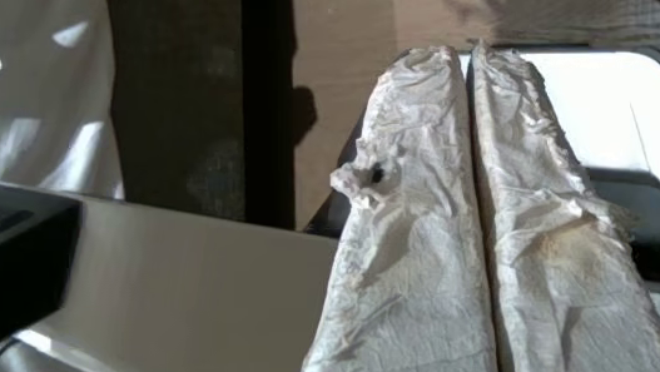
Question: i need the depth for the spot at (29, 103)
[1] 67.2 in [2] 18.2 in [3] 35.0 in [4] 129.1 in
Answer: [3] 35.0 in

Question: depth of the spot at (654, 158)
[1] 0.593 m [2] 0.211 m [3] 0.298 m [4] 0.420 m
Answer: [1] 0.593 m

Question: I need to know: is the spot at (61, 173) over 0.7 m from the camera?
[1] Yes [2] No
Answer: [1] Yes

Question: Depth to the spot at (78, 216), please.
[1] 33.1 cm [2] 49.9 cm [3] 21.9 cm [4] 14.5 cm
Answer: [1] 33.1 cm

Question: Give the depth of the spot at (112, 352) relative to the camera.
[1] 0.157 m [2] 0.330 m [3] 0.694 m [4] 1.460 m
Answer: [2] 0.330 m

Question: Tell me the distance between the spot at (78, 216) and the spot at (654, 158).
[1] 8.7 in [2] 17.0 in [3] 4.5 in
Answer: [2] 17.0 in

